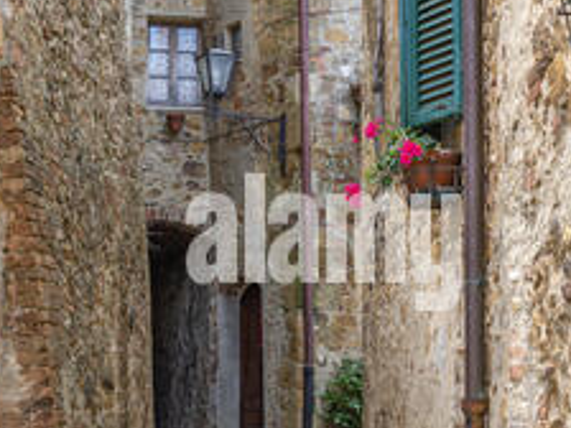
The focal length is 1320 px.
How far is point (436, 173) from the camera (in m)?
6.047
